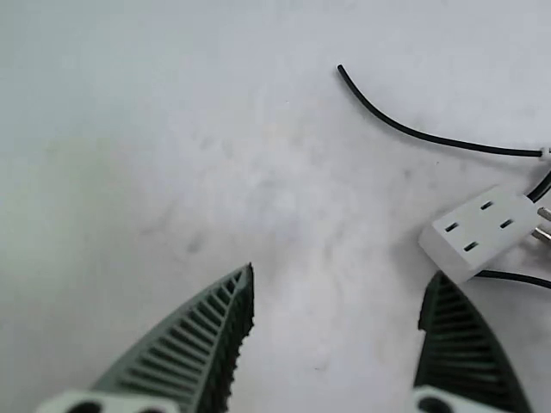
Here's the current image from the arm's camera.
Tell me the distance from the viewpoint to the spot at column 296, row 24.
(A) 46.8 centimeters (B) 21.6 centimeters
Answer:
(B) 21.6 centimeters
Tell me the distance from the viewpoint to the white block located at column 477, row 231.
(A) 16.5 centimeters (B) 5.0 centimeters (C) 11.0 centimeters (D) 7.4 centimeters
Answer:
(A) 16.5 centimeters
Tell me the distance from the viewpoint to the spot at column 103, row 40.
(A) 21.9 centimeters (B) 33.9 centimeters
Answer:
(A) 21.9 centimeters
Tell me the distance from the viewpoint to the spot at column 368, row 173.
(A) 10.8 centimeters (B) 19.0 centimeters (C) 33.6 centimeters (D) 59.4 centimeters
Answer:
(B) 19.0 centimeters
Tell me the distance from the viewpoint to the spot at column 336, row 138.
(A) 54.9 centimeters (B) 91.9 centimeters (C) 19.6 centimeters (D) 32.8 centimeters
Answer:
(C) 19.6 centimeters
Tell me the distance from the viewpoint to the spot at column 242, row 399.
(A) 16.2 centimeters (B) 7.2 centimeters (C) 10.8 centimeters
Answer:
(A) 16.2 centimeters
distance the white block located at column 477, row 231 and the spot at column 428, row 235
Answer:
1.9 centimeters
which one closer to camera, the spot at column 61, row 68 or the spot at column 428, row 235?
(A) the spot at column 61, row 68 (B) the spot at column 428, row 235
Answer:
(B) the spot at column 428, row 235
